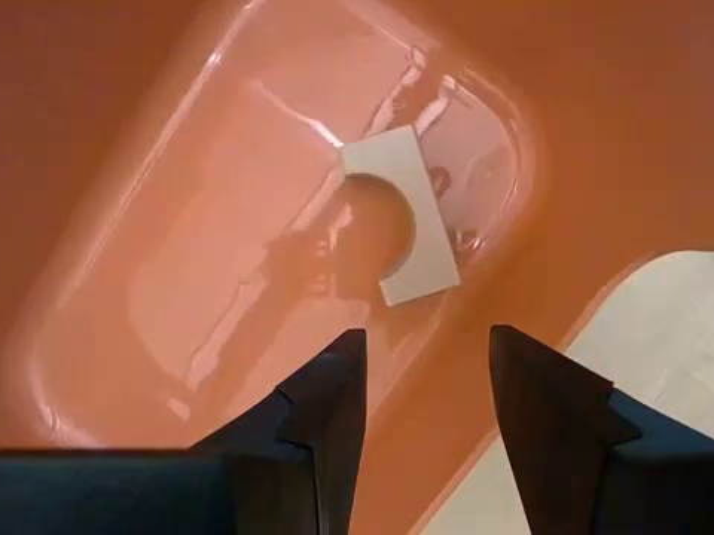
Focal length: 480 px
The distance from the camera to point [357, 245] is 8.1in.
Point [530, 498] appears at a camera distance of 3.4in.
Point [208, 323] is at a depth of 8.5in.
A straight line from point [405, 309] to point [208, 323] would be 3.4in long.
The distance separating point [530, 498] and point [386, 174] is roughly 4.8in.
